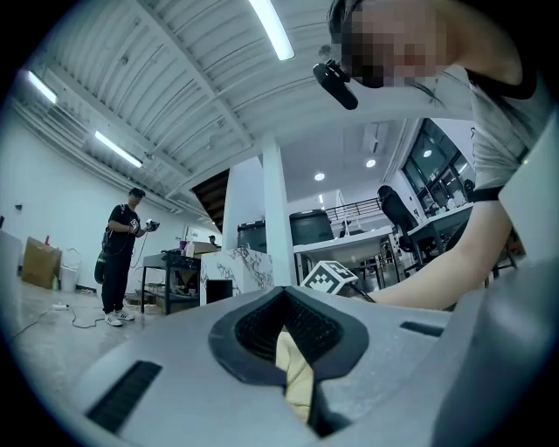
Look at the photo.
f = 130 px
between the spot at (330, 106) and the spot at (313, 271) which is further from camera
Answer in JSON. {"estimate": "spot at (330, 106)"}
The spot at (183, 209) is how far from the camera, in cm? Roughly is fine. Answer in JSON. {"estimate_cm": 355}
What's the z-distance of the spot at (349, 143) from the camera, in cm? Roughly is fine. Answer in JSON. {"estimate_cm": 494}
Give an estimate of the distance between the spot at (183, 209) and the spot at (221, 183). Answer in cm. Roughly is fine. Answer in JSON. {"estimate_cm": 180}
